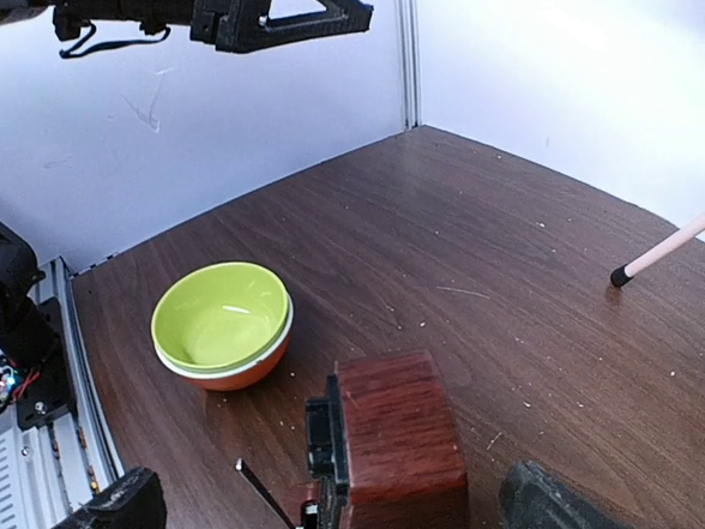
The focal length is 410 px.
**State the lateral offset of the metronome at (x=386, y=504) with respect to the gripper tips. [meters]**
Maybe 0.011 m right.

